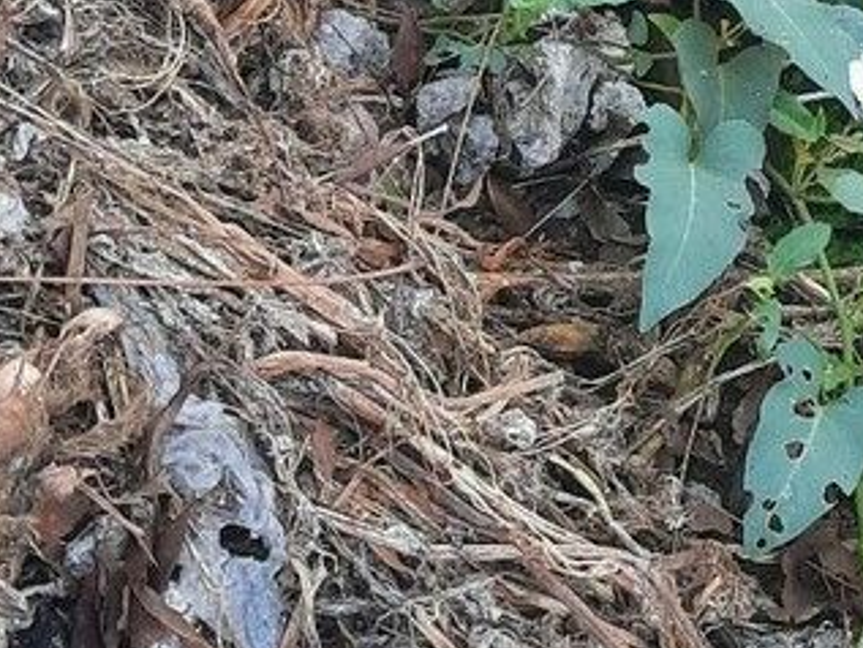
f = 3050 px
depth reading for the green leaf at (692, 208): 169 cm
